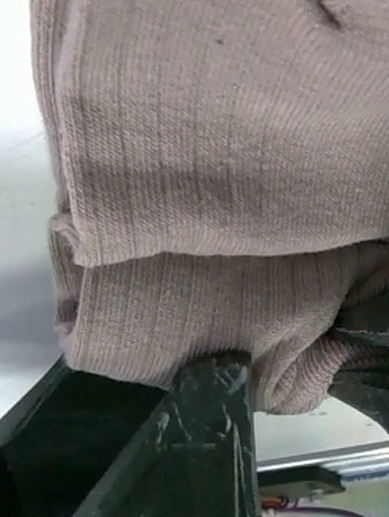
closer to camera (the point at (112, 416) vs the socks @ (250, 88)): The socks @ (250, 88).
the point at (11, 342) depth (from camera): 0.197 meters.
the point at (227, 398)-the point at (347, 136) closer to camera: The point at (347, 136).
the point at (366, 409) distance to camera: 0.107 meters.
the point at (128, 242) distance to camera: 0.103 meters.
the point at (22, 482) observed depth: 0.163 meters.
